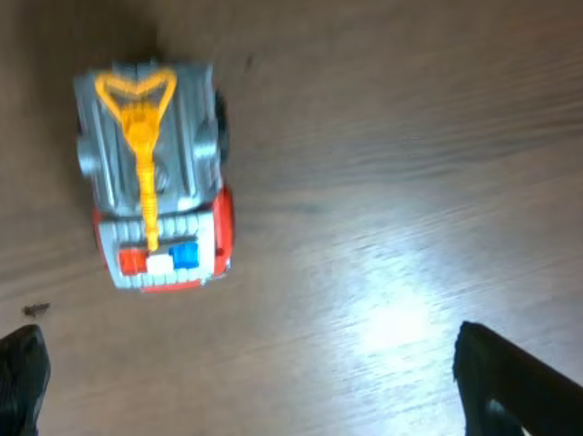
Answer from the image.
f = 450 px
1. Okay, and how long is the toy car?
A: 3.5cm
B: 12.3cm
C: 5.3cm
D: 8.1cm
D
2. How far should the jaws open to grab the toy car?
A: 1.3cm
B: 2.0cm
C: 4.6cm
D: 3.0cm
C
